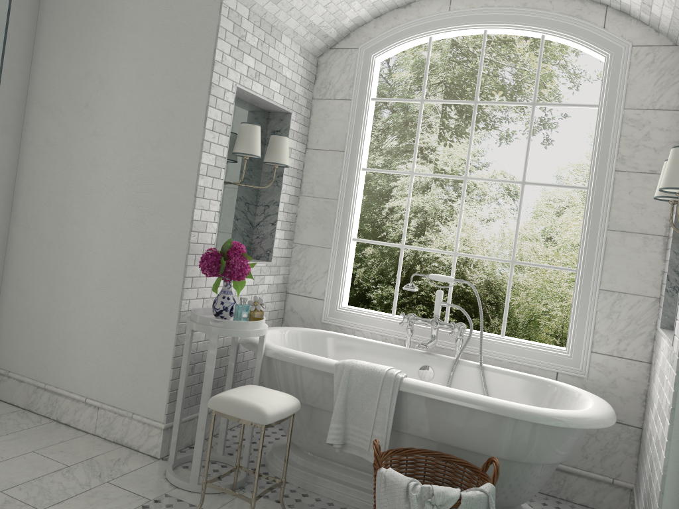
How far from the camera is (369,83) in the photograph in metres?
4.31

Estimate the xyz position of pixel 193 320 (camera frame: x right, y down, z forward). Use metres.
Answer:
(-0.78, 0.49, 3.16)

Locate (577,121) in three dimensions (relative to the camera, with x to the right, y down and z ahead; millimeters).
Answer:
(3440, -1562, 8477)

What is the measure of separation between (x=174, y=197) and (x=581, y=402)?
2.55 m

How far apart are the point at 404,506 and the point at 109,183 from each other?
2.60m

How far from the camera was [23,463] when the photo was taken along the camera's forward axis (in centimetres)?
313

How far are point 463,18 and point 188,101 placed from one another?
1960 mm

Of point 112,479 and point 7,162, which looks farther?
point 7,162

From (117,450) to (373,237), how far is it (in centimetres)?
662

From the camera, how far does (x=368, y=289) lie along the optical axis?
31.8 ft

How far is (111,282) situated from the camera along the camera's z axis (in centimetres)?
364

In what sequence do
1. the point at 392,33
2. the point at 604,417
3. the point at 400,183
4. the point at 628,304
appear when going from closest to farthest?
the point at 604,417
the point at 628,304
the point at 392,33
the point at 400,183

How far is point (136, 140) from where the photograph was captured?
362 centimetres

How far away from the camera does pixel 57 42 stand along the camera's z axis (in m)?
3.96

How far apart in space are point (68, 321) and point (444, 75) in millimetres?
7207

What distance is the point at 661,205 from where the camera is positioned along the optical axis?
347cm

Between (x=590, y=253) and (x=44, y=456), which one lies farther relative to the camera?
(x=590, y=253)

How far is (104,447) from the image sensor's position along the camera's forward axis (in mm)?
3473

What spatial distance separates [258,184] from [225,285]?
120 cm

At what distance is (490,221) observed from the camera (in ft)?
29.3

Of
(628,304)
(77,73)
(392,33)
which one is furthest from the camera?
(392,33)

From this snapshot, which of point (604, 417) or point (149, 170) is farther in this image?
point (149, 170)

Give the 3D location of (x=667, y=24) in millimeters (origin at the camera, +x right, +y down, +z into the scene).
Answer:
(1868, -1168, 3348)
